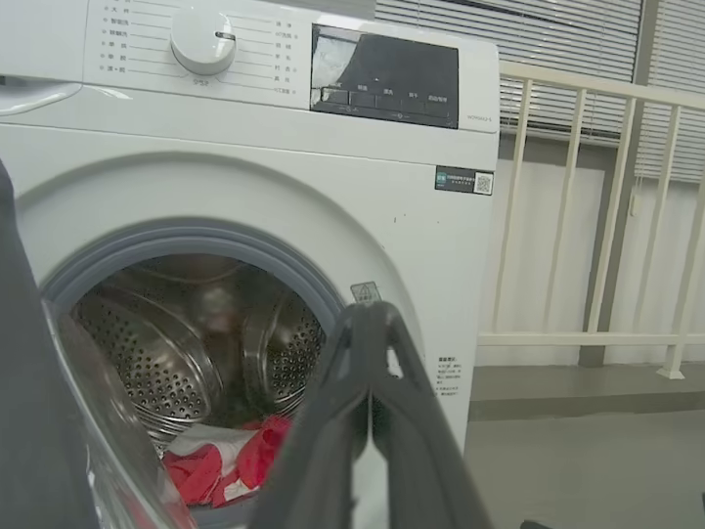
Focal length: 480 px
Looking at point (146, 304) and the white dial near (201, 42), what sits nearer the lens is the white dial near (201, 42).
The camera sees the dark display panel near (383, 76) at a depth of 0.456 metres.
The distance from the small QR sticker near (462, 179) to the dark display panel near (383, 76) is 0.130 metres.
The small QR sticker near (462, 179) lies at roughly 0.489 metres from the camera.
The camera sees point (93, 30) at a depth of 0.401 metres.
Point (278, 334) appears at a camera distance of 0.832 metres.
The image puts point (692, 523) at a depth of 1.011 metres.
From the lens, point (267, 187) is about 0.463 metres away.
